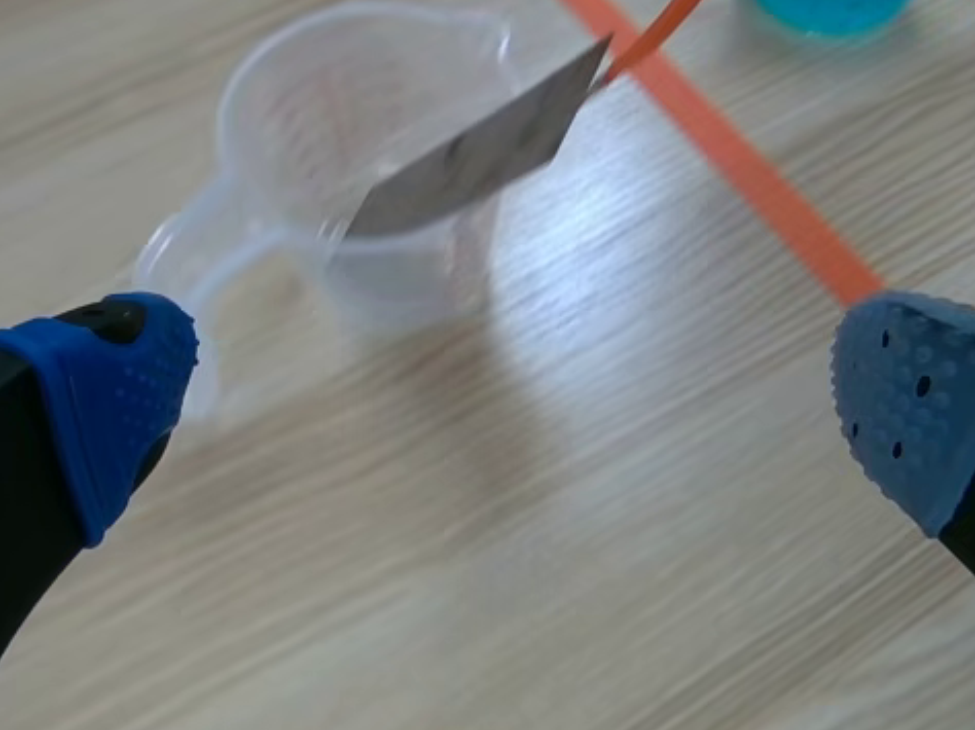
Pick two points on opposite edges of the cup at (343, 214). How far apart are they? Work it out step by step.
Physical span ≈ 11.3 cm
Endpoints: (274, 36), (390, 333)
Apparent span = √((390 − 274)² + (333 − 36)²) = 319 px
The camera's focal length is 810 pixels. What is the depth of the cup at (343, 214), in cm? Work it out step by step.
Depth = focal length × physical span ÷ apparent span = 810 × 11.3 ÷ 319 = 28.7 cm
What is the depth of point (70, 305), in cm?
32.2
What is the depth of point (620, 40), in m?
0.37
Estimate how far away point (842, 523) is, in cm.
26.5
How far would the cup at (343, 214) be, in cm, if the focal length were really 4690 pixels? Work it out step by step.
Depth = focal length × physical span ÷ apparent span = 4690 × 11.3 ÷ 319 = 166.1 cm
